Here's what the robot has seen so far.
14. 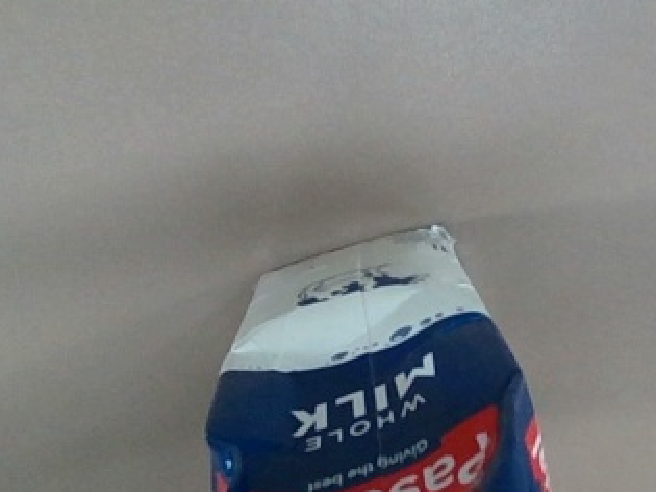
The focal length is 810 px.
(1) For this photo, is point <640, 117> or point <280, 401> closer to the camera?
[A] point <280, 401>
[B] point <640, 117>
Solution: A
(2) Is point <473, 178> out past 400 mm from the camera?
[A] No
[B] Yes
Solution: A
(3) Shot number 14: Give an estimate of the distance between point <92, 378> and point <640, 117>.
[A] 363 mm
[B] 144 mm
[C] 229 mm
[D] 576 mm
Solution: C
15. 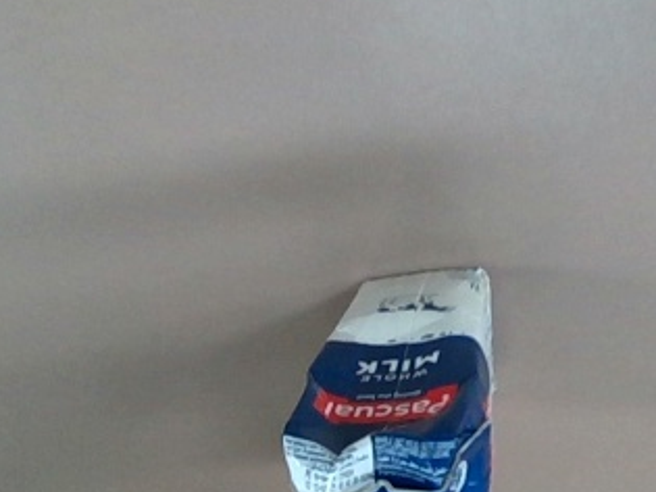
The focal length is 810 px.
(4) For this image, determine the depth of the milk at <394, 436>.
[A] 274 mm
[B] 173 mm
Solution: A
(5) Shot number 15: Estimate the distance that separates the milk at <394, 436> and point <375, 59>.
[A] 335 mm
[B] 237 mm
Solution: B
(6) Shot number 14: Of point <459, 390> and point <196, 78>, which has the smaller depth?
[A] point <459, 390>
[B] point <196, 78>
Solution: A
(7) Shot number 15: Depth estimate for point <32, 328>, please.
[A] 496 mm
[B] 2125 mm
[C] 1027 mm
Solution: A
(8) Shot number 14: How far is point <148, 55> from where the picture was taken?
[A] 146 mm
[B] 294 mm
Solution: B
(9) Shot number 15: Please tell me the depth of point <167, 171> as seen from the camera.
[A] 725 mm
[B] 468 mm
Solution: B
